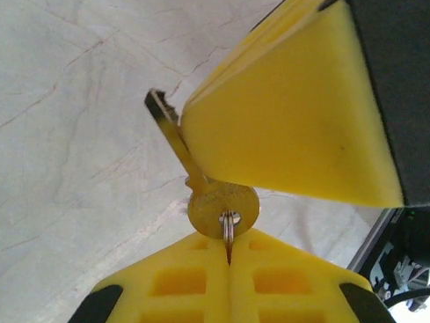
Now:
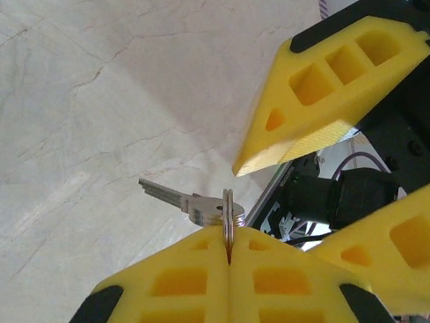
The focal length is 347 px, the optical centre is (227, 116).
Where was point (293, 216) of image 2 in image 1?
[411, 262]
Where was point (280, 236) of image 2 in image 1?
[396, 285]
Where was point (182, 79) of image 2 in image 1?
hidden
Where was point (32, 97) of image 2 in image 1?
[106, 113]
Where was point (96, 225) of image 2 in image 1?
hidden
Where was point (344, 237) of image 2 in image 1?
moved
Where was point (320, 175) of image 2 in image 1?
out of view
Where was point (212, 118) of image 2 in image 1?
hidden
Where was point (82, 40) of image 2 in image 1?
[159, 53]
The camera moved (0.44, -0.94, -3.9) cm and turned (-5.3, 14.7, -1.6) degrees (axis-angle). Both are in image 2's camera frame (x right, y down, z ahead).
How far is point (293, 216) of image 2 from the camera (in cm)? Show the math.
Same point in image 1: (411, 262)
Lens distortion: small
Corrected for the turn = (411, 262) rotated by (5.3, -14.7, 1.6) degrees = (302, 218)
Shift in x = 302 − 293 = 9 px, too small to triangulate
Estimated depth ≈ 48.7 cm
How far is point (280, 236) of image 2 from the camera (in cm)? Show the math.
Same point in image 1: (396, 285)
Lens distortion: small
Corrected for the turn = (396, 285) rotated by (5.3, -14.7, 1.6) degrees = (288, 238)
Shift in x = 288 − 280 = 8 px, too small to triangulate
Estimated depth ≈ 47.1 cm
